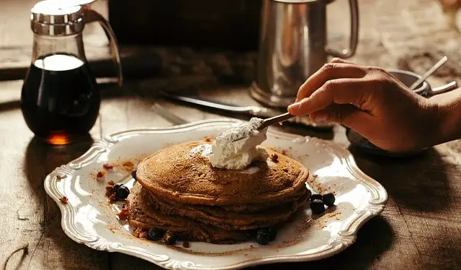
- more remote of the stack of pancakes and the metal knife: the metal knife
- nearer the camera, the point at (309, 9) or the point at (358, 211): the point at (358, 211)
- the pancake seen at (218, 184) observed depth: 82.8 centimeters
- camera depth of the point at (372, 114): 88.9 centimeters
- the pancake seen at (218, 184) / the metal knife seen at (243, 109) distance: 23.8 centimeters
